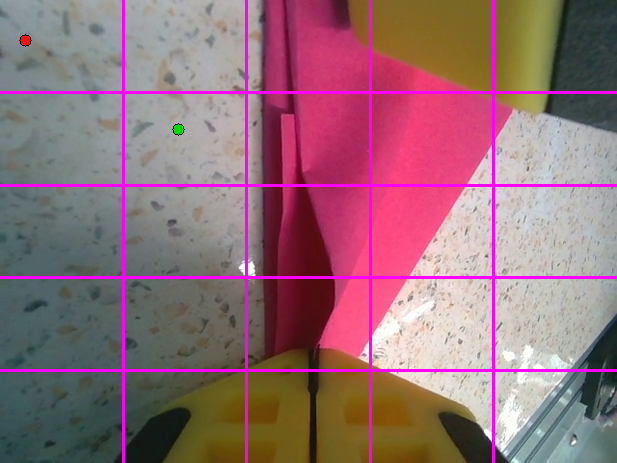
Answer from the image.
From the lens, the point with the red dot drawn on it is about 5.1 cm away.
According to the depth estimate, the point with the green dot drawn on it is 6.6 cm from the camera.
